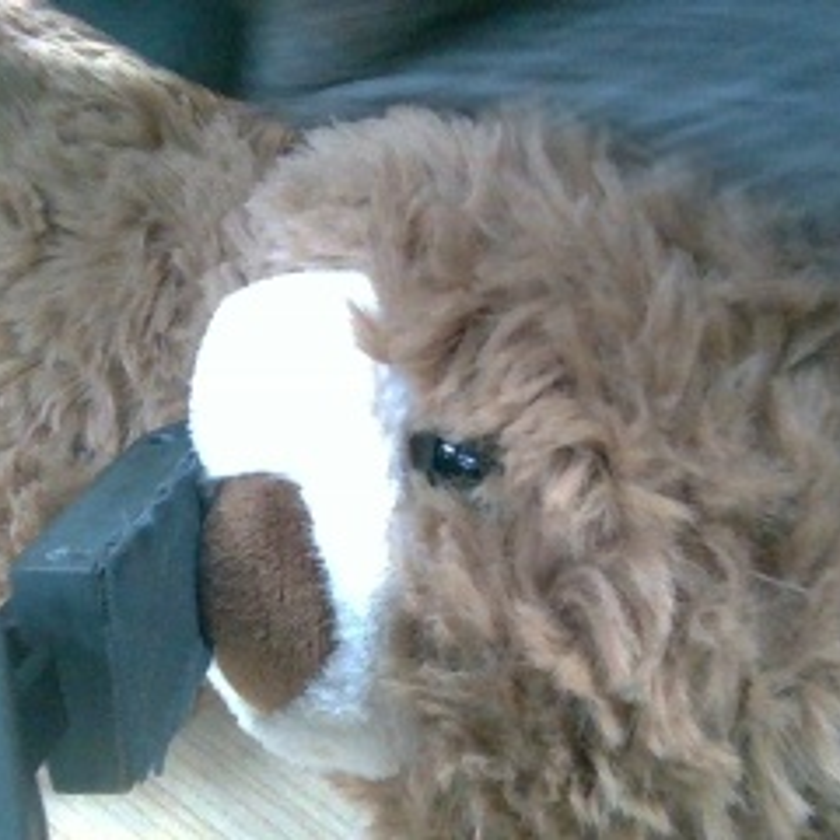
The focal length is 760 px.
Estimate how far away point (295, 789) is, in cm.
14.8
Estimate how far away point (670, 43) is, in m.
0.07
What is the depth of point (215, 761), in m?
0.15
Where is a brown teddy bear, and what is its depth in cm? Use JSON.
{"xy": [582, 411], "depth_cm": 7.1}
